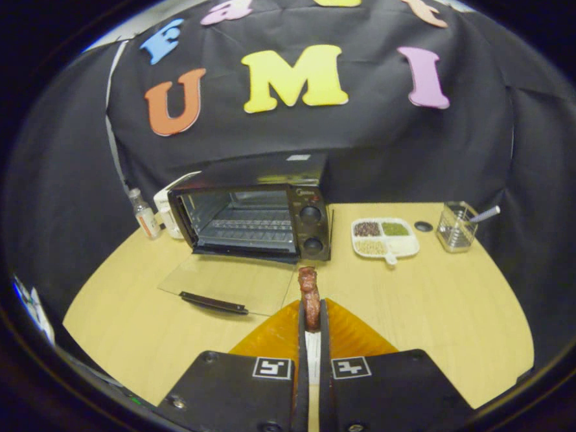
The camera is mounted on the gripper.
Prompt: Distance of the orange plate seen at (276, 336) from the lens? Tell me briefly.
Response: 0.087 m, roughly.

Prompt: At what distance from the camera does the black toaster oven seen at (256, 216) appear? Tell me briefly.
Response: 0.575 m or so.

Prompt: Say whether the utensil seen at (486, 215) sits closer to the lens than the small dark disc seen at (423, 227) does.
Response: yep

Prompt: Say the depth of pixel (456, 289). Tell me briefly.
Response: About 0.280 m from the camera.

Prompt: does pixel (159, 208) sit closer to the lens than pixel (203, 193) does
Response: nope

